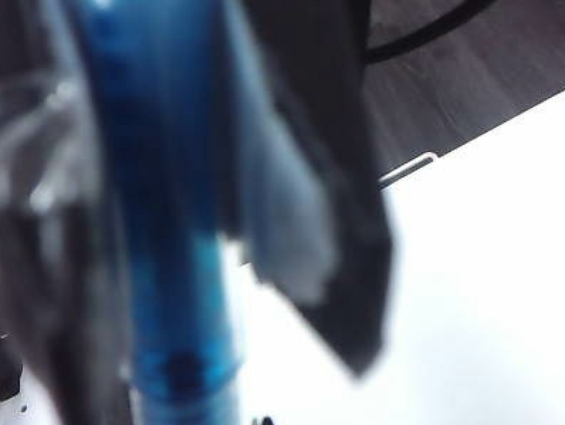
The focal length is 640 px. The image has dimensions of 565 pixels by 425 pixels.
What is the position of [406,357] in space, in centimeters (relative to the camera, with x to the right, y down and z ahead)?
(9.7, 11.3, 51.1)

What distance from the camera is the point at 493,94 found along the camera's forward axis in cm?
141.5

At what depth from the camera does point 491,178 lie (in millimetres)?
568

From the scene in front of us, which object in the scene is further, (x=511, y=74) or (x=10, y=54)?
(x=511, y=74)

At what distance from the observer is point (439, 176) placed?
23.32 inches

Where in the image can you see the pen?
(152, 195)

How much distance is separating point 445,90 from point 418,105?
7.1 cm

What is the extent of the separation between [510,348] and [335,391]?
13.6 cm

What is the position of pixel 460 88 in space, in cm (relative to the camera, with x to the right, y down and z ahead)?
(40.7, -28.2, 146.4)

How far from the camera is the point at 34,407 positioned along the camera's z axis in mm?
573

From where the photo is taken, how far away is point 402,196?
23.52 inches

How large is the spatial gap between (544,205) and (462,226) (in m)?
0.068

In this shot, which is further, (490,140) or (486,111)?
(486,111)

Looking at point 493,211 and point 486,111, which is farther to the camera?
point 486,111

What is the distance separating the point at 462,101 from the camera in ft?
4.728

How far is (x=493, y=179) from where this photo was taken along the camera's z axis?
0.567 meters

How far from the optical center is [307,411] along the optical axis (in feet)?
1.690

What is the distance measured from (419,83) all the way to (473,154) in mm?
980
